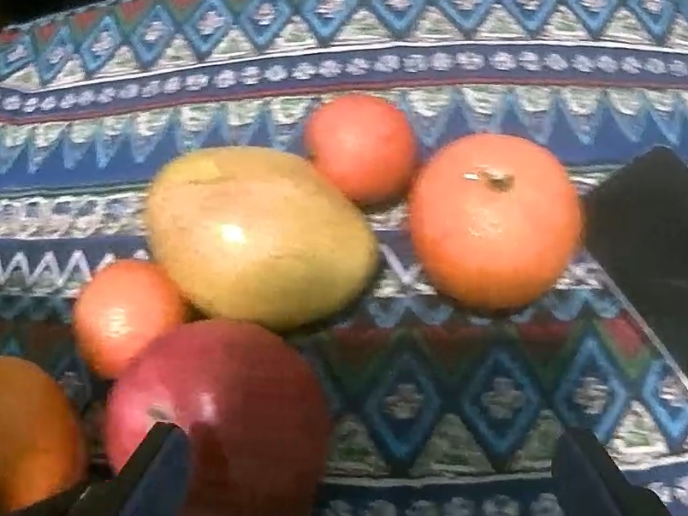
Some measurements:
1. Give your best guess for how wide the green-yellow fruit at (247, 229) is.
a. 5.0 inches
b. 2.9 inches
b
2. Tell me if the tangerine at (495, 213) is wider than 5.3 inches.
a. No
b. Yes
a
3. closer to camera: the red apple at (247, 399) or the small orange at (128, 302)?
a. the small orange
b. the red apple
b
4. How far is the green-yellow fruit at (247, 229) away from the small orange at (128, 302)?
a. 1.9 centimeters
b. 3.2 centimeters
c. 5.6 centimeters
c
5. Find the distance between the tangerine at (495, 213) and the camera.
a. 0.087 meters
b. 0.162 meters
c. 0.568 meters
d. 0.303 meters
b
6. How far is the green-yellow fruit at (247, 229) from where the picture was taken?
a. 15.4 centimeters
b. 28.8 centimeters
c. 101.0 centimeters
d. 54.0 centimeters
a
